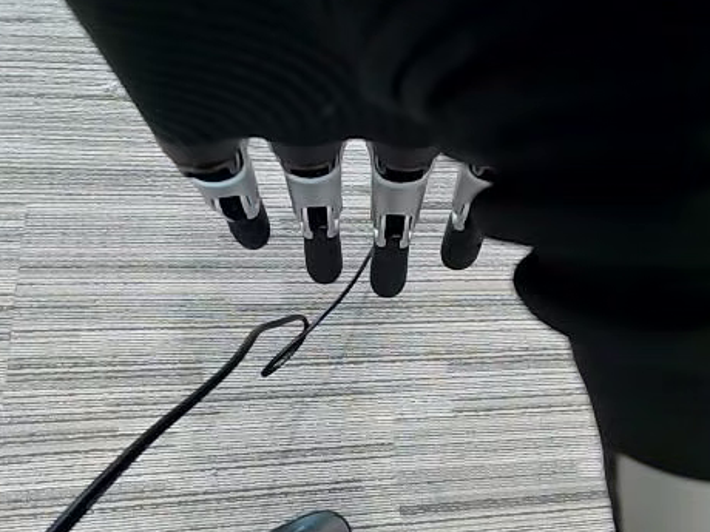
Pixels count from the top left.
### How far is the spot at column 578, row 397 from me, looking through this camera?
65 centimeters

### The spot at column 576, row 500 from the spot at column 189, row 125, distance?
68 centimeters

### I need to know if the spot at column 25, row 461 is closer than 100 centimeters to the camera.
yes

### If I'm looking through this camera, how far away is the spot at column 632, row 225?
6 centimeters

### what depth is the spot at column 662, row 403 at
6 centimeters

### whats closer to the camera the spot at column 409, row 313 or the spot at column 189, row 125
the spot at column 189, row 125

